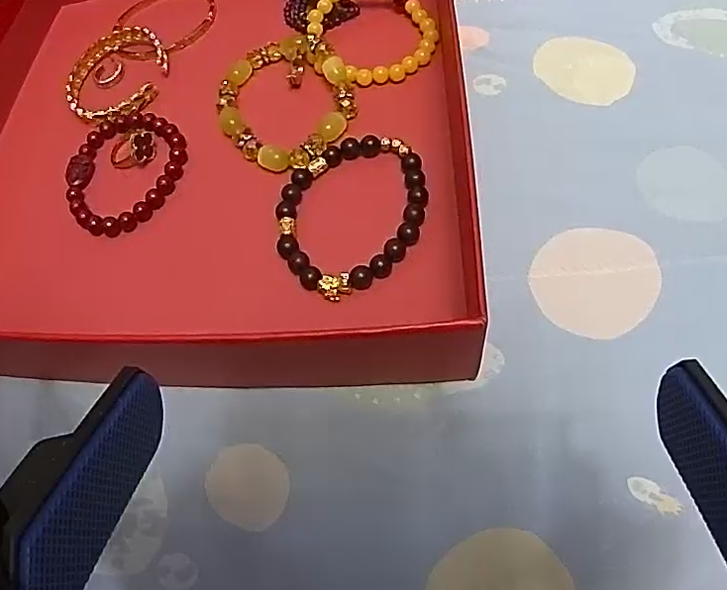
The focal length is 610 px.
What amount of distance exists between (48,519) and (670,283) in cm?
20.9

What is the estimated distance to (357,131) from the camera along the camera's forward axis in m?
0.254

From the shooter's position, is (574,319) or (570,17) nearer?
(574,319)

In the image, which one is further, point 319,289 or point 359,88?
point 359,88

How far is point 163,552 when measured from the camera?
7.53 inches

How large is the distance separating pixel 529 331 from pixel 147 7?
276mm

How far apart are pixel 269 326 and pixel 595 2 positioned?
0.228 m

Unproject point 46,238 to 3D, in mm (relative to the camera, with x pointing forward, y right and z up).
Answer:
(250, -143, 21)

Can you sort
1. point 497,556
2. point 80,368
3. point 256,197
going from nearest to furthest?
point 497,556 < point 80,368 < point 256,197

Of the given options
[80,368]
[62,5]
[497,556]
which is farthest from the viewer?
[62,5]

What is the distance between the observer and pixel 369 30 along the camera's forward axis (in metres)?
0.280

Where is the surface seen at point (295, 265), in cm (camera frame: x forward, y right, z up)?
(22.5, -2.5, 1.0)

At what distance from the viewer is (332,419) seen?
0.205 meters

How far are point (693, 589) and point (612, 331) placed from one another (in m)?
0.097

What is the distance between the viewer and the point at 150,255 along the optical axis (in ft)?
0.786

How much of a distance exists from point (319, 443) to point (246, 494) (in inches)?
1.21

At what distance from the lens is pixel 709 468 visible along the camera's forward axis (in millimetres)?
83

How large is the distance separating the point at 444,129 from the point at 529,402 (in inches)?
4.69

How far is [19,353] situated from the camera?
20.1 cm

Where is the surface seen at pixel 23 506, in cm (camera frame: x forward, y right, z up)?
(7.1, -4.6, -3.0)

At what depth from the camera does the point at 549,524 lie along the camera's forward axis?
0.181 m

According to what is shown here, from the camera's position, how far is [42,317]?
0.234m
